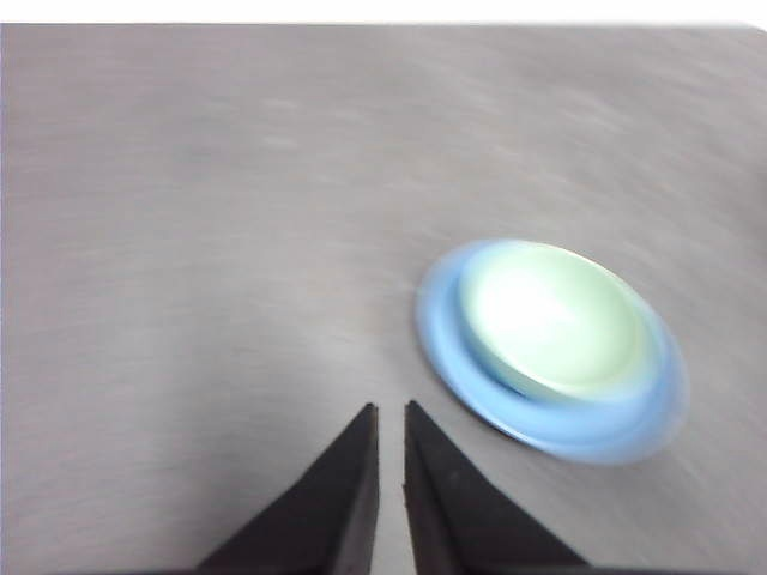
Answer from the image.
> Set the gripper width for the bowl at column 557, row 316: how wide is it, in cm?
14.7 cm
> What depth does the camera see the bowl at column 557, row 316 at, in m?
0.449 m
